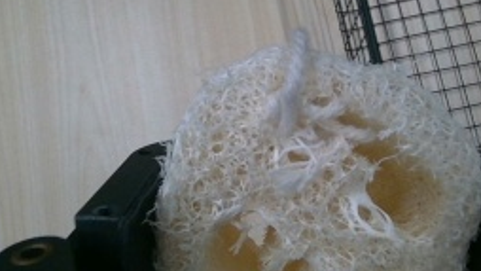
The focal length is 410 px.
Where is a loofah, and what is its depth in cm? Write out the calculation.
Pixel: (322, 190)
Edge pixels: (165, 160), (463, 266)
Apparent size = sqrt((463 - 165)**2 + (266 - 160)**2) = 316 px
Real size ~ 5.0 cm
Distance from the camera = focal length * real size / apparent size = 410 * 5.0 / 316 = 6.5 cm
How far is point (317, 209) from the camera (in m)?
0.061
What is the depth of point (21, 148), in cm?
26.9
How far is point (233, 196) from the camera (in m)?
0.061
